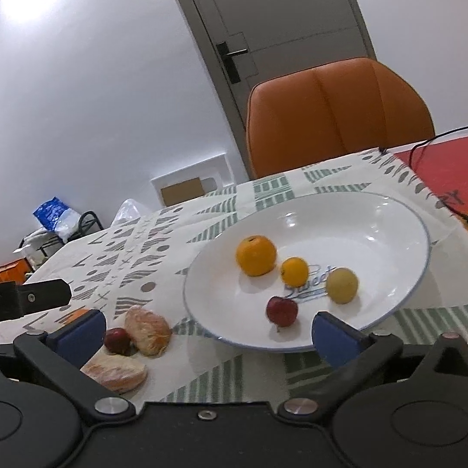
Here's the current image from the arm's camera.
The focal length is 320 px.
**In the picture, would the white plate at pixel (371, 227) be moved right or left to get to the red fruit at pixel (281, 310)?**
left

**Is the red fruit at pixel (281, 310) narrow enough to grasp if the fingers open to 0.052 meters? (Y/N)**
Y

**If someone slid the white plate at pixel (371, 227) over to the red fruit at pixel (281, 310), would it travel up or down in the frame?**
down

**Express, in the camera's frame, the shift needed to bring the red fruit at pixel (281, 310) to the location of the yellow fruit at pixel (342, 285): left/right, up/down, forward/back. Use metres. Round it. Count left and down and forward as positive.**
(-0.05, -0.02, +0.00)

